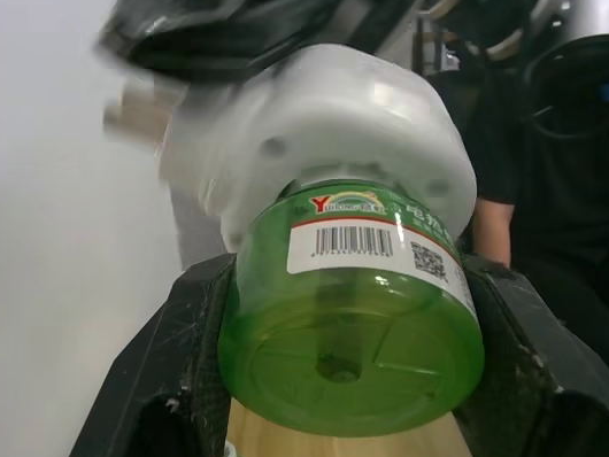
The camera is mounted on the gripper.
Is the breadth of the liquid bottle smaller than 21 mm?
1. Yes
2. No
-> 2.
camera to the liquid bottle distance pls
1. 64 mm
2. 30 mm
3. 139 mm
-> 1.
